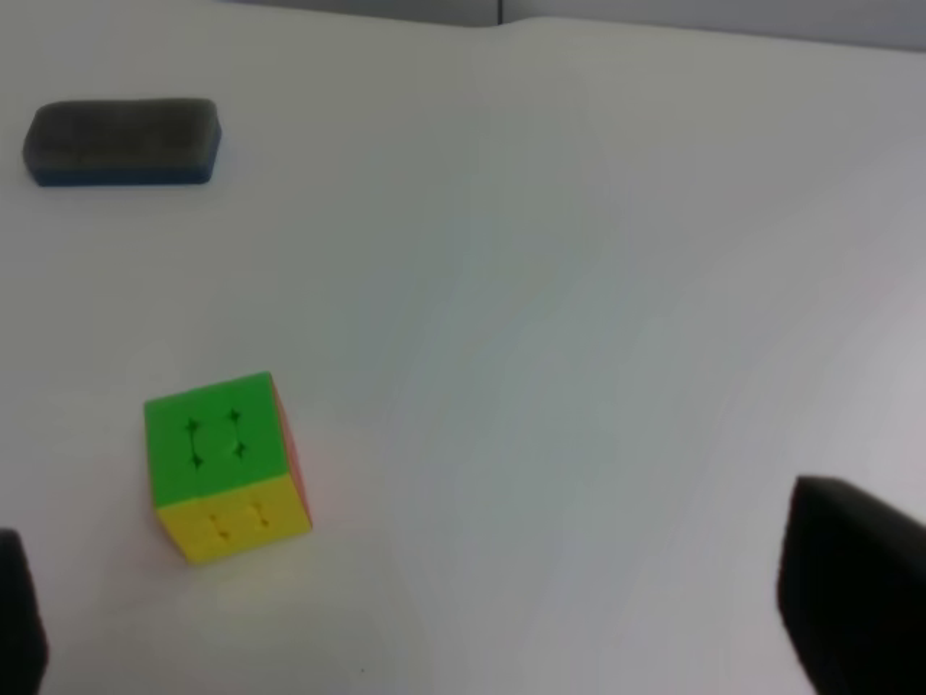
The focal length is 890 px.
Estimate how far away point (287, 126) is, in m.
0.568
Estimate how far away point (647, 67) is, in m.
0.599
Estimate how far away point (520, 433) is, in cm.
42.6
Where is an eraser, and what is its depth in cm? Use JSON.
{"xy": [122, 141], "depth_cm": 54.3}
